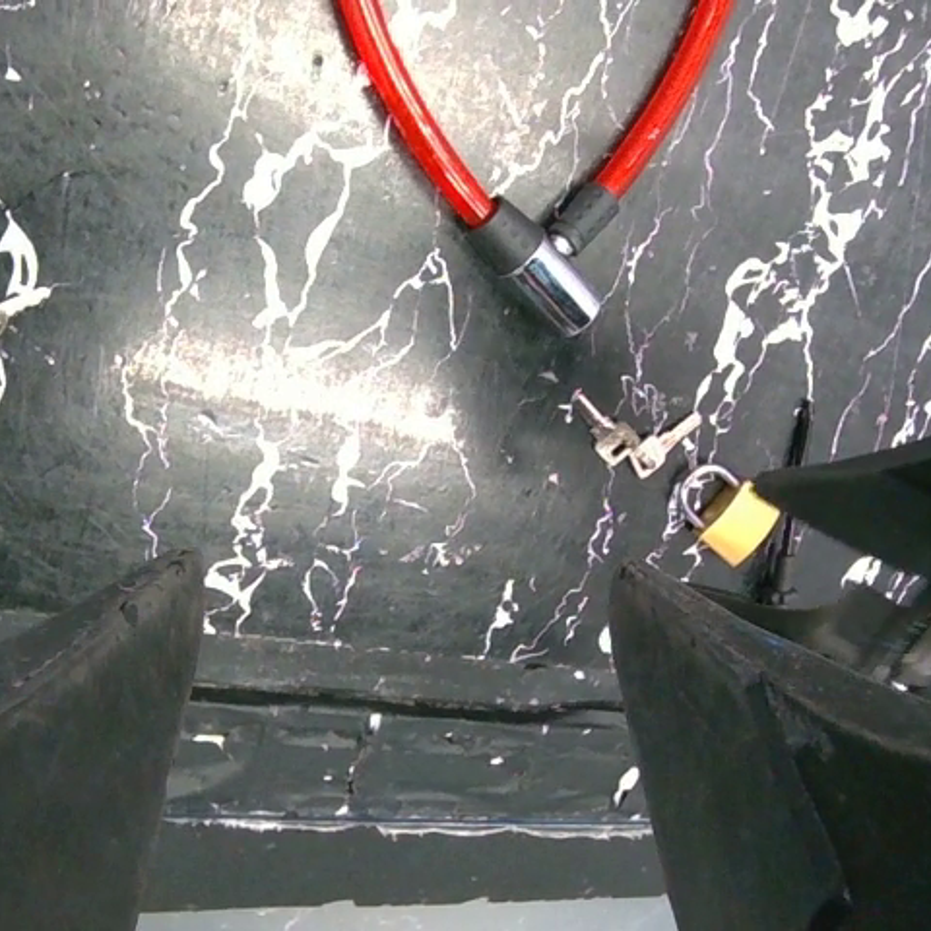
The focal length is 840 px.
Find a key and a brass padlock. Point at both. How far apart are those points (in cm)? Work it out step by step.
Key: at (650, 454), depth: about 39.0 cm
Brass padlock: at (736, 522), depth: about 41.1 cm
Difference across the image: about 5.8 cm
Depth difference = 41.1 - 39.0 = 2.1 cm
Straight-line distance = sqrt(difference across the image^2 + depth difference^2) = sqrt(5.8^2 + 2.1^2) = 6.2 cm
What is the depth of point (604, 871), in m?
0.49
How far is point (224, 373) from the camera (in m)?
0.32
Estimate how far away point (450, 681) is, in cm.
41.3
